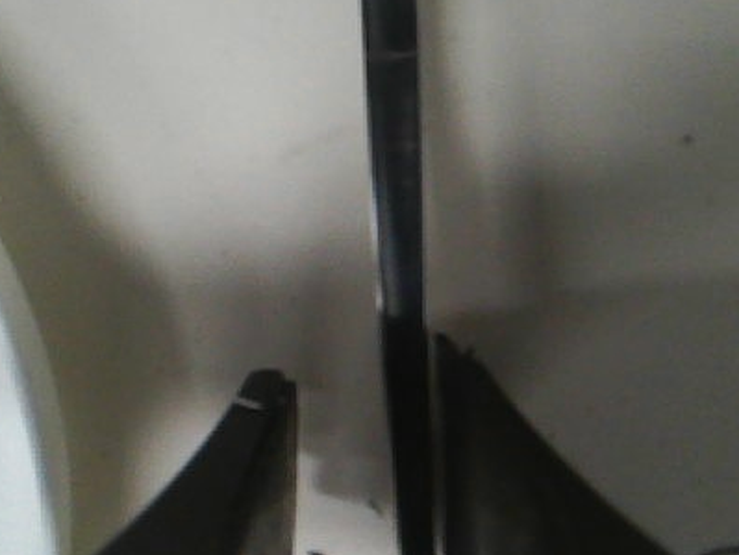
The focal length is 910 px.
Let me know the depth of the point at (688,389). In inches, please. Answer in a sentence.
The point at (688,389) appears at a camera distance of 5.0 inches.
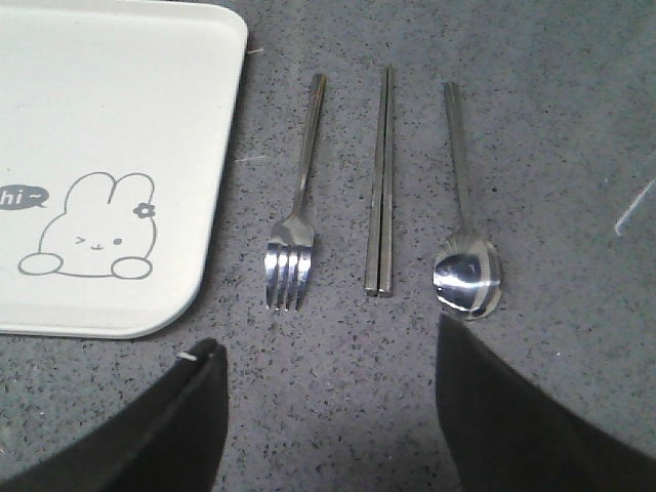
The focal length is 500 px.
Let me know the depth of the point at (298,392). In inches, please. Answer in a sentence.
The point at (298,392) appears at a camera distance of 9.2 inches.
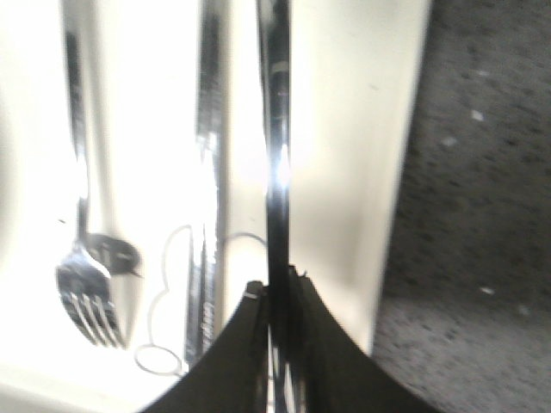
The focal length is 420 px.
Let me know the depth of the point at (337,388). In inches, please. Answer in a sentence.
The point at (337,388) appears at a camera distance of 2.6 inches.
